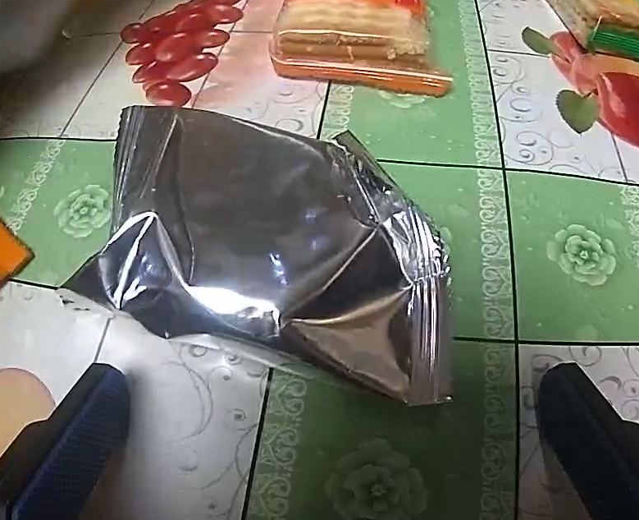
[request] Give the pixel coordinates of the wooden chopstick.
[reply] wooden chopstick not found
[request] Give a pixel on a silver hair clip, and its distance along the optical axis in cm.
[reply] not in view
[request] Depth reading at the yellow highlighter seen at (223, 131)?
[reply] no yellow highlighter in this image
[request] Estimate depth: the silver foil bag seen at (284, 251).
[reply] 11.3cm
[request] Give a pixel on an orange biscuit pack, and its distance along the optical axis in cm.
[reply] (358, 13), 16.5cm
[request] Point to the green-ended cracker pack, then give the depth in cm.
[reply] (595, 5), 17.7cm
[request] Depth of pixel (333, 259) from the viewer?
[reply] 11.2cm
